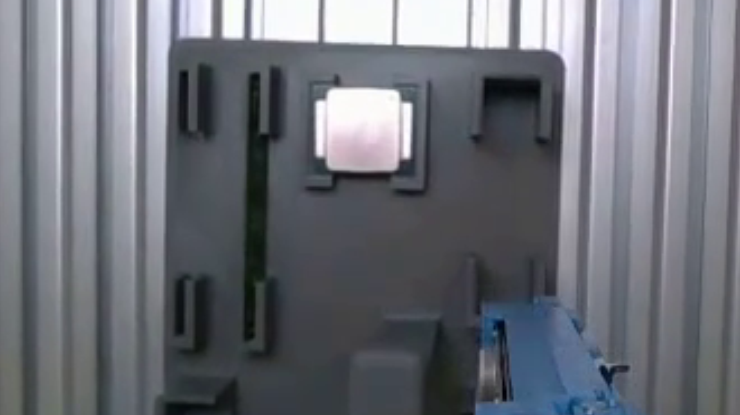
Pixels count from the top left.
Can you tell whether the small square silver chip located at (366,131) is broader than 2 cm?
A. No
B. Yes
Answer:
B.
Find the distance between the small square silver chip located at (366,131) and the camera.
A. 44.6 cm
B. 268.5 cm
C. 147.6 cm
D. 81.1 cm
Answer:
A.
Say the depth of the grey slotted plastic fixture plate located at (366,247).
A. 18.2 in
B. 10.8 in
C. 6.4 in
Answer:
A.
